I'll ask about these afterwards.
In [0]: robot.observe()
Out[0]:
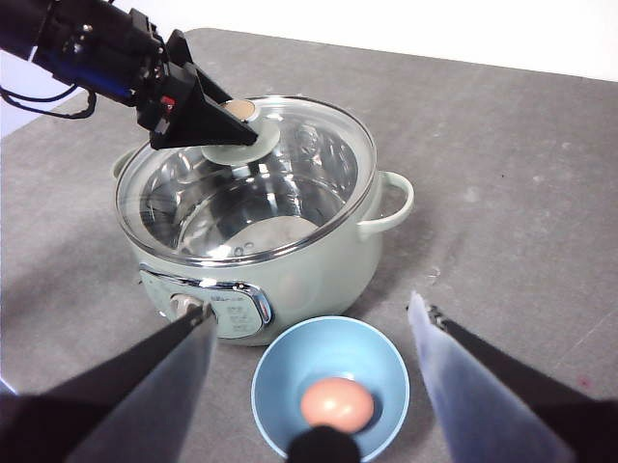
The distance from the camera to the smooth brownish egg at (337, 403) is 0.342 m.
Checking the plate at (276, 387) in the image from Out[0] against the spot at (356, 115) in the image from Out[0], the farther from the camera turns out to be the spot at (356, 115) in the image from Out[0].
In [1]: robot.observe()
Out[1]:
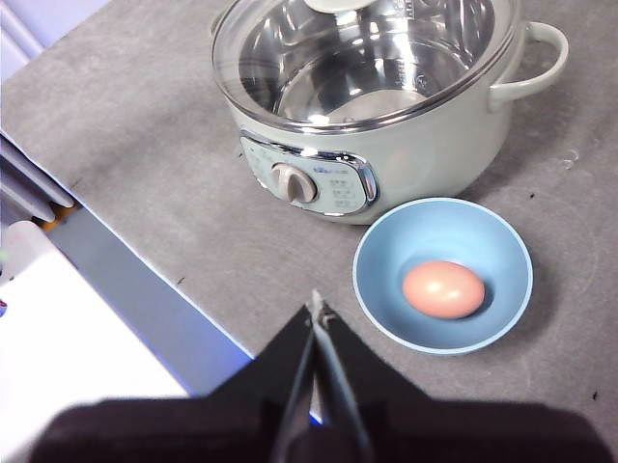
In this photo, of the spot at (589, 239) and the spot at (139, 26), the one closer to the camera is the spot at (589, 239).
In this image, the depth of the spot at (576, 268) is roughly 0.339 m.
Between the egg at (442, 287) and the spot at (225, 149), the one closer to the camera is the egg at (442, 287).
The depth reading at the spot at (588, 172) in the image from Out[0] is 0.539 m.
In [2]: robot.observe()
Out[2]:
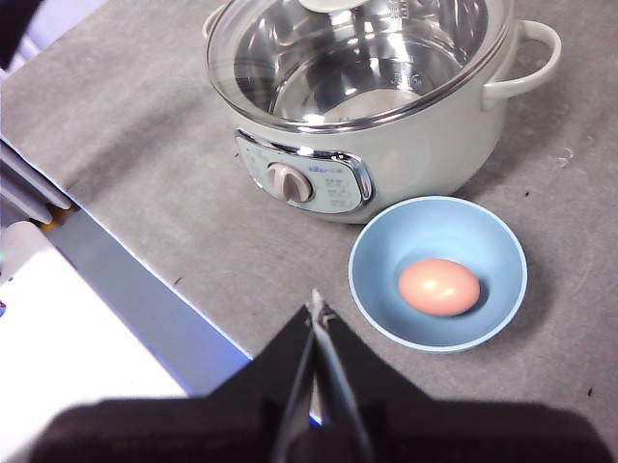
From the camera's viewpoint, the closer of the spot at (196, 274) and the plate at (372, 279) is the plate at (372, 279).
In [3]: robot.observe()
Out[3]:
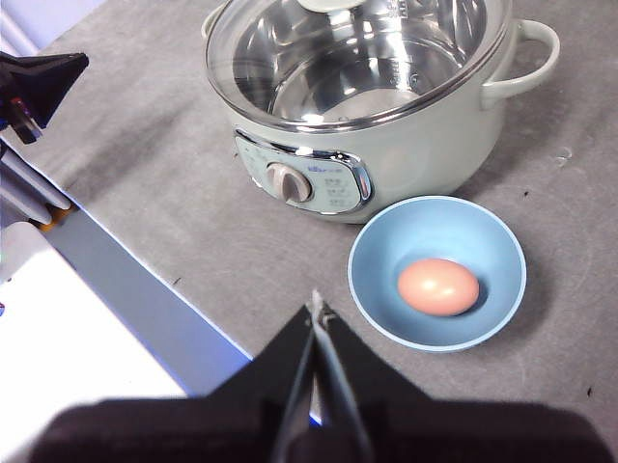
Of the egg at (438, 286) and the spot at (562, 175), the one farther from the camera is the spot at (562, 175).
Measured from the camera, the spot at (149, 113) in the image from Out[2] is 0.567 m away.
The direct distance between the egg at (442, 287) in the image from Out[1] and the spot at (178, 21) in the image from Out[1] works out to 0.590 m.
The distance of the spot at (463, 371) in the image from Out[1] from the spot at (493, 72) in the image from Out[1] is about 0.211 m.
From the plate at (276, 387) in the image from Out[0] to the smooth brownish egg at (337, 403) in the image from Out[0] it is 0.052 m.
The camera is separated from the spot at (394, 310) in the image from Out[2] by 0.339 m.
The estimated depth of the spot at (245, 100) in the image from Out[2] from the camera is 0.336 m.
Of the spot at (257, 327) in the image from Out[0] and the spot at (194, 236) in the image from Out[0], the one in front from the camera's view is the spot at (257, 327) in the image from Out[0].
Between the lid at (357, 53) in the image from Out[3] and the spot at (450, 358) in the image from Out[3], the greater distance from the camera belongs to the lid at (357, 53) in the image from Out[3].
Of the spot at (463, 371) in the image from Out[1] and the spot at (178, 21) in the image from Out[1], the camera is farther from the spot at (178, 21) in the image from Out[1].
